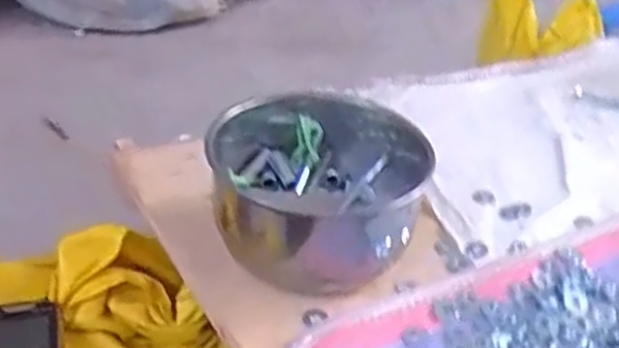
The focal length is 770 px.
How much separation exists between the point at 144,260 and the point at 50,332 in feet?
0.295

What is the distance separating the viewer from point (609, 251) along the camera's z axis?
0.639 meters

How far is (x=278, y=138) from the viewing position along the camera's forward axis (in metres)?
0.657

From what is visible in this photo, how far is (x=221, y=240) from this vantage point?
588 millimetres

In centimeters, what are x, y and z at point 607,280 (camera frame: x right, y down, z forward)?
(23.9, 8.5, 60.0)

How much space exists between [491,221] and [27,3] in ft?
4.366

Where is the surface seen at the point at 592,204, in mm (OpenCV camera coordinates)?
(258, 27, 688)

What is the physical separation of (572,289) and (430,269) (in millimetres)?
110

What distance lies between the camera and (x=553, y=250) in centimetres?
62.8

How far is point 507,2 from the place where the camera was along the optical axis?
1.349 meters

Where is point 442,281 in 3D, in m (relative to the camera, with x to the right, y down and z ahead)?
(0.103, 0.083, 0.590)

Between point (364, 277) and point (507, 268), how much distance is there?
12.3cm

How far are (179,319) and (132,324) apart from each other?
3.6 cm

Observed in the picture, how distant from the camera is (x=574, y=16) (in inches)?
49.01

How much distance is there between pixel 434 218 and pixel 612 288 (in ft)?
0.524

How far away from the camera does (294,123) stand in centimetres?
65.2

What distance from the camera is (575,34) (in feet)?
4.088

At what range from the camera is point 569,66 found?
0.940 meters
